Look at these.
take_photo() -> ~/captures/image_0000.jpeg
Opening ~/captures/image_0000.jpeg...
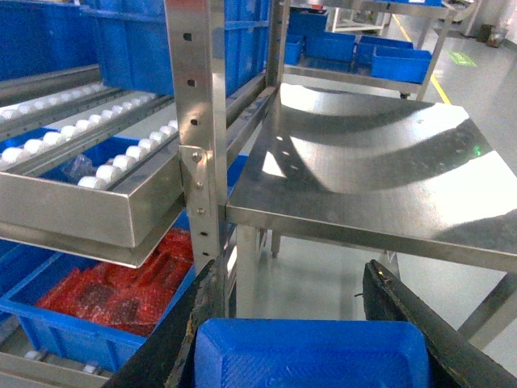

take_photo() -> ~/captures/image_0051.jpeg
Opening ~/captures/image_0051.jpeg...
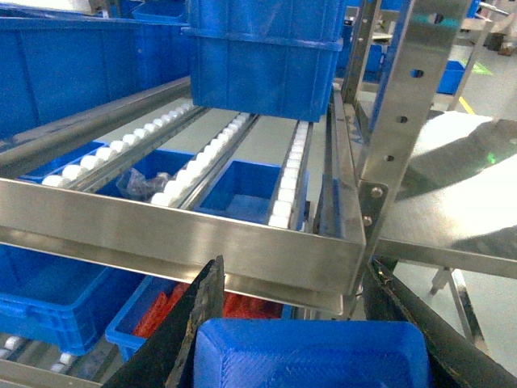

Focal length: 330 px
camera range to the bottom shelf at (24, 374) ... 0.725 metres
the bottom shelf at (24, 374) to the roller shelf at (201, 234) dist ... 0.705 metres
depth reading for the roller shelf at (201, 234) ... 0.332 metres
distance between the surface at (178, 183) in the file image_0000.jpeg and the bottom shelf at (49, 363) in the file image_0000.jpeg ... 0.581 metres
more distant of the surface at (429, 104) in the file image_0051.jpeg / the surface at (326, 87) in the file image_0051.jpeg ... the surface at (326, 87) in the file image_0051.jpeg
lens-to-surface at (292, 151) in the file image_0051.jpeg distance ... 0.579 metres
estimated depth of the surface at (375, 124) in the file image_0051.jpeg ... 0.363 metres
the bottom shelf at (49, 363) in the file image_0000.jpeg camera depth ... 0.712 metres
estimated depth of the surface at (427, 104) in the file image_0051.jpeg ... 0.336 metres
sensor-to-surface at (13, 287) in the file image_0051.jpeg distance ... 0.889 metres
